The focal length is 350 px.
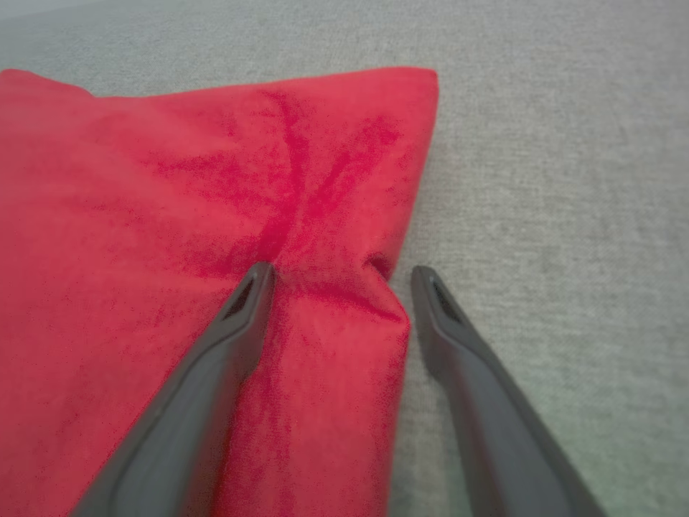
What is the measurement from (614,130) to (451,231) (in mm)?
75

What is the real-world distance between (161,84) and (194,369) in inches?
6.37

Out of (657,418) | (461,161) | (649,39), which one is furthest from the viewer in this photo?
(649,39)

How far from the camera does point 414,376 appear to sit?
88mm

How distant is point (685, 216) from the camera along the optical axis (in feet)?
0.325

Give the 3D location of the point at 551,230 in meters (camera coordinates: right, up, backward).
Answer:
(0.061, 0.008, -0.102)

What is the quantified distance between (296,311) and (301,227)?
0.086 feet

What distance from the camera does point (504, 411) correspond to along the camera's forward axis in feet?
0.214

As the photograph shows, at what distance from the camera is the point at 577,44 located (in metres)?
0.154

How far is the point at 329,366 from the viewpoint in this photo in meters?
0.086

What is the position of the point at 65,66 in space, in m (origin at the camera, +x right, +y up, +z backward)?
(-0.168, 0.116, -0.204)

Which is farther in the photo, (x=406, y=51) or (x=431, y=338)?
(x=406, y=51)

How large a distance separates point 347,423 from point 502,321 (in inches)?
1.83

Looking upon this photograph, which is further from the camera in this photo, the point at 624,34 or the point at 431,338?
the point at 624,34

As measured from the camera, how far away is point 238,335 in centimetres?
8.1

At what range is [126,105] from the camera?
149 mm

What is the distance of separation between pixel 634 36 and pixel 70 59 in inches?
12.13

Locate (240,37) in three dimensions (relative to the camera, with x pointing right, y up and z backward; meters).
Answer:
(-0.058, 0.124, -0.195)

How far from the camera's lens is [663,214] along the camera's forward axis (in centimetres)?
10.0

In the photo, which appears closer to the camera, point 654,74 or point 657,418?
point 657,418

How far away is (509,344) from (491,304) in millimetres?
11

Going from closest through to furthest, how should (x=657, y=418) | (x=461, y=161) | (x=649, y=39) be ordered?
(x=657, y=418) < (x=461, y=161) < (x=649, y=39)

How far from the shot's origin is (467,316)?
0.092 metres
